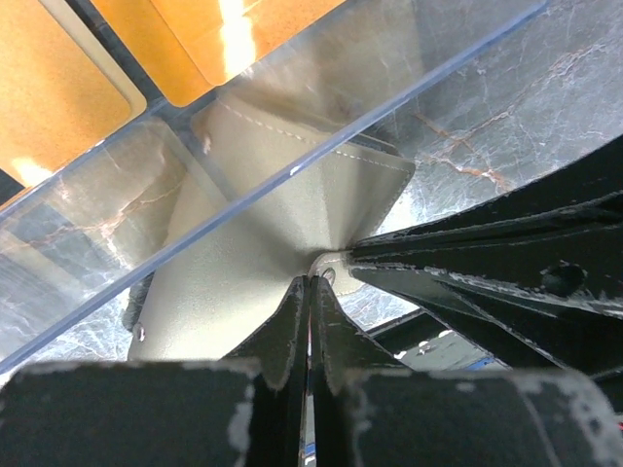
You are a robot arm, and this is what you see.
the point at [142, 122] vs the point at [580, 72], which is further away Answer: The point at [580, 72].
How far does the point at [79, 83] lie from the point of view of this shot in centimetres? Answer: About 10 cm.
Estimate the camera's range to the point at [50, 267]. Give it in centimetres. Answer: About 13 cm.
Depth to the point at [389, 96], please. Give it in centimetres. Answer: About 14 cm.
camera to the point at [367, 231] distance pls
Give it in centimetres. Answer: About 16 cm.
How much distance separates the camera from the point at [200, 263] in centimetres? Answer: About 14 cm.
